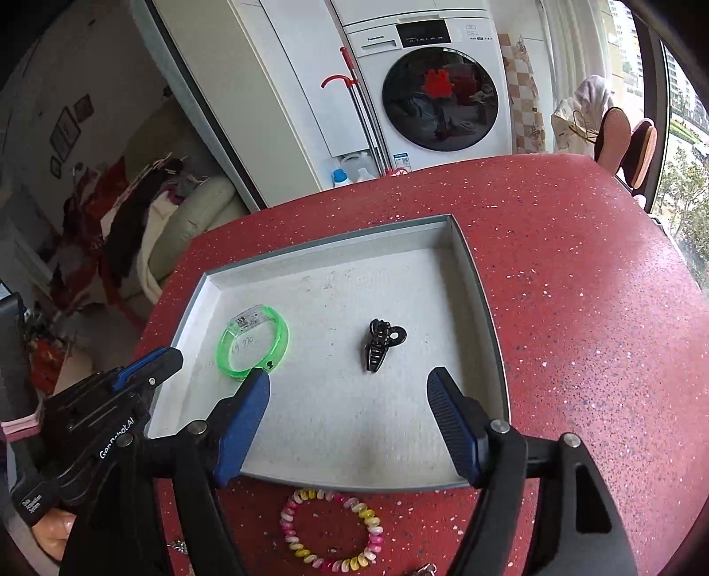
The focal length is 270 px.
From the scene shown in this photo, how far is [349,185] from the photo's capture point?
388 millimetres

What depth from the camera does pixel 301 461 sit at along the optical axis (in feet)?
0.552

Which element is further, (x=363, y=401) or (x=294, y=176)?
(x=294, y=176)

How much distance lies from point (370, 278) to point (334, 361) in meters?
0.086

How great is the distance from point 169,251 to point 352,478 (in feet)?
3.225

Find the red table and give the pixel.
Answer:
[598, 288]

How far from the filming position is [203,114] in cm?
73.2

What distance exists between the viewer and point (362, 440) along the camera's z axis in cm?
16.6

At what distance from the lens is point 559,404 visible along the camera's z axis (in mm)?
132

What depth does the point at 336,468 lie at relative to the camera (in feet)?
0.520

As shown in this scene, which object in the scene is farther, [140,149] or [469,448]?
[140,149]

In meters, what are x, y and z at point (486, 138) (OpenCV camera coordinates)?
(0.613, -0.725, 0.927)

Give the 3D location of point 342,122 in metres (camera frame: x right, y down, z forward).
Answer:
(-0.019, -0.805, 1.023)

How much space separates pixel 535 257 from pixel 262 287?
28.5cm

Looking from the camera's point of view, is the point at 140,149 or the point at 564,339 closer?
the point at 564,339

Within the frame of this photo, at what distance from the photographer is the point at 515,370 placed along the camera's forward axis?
159mm

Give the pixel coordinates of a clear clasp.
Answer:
(250, 319)

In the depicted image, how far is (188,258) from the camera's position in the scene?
44.3 cm

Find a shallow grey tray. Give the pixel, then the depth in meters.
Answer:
(436, 317), 0.204 meters

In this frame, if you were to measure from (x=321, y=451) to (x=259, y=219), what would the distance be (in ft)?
1.222
